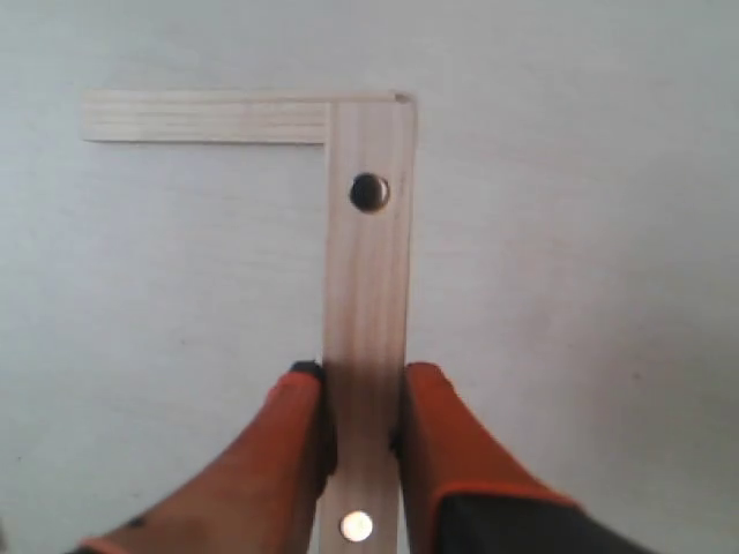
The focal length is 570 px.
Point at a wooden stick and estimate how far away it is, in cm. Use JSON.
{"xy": [371, 135], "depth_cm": 10.0}
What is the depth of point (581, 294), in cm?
19.5
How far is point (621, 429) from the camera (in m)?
0.197
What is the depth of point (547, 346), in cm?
19.8
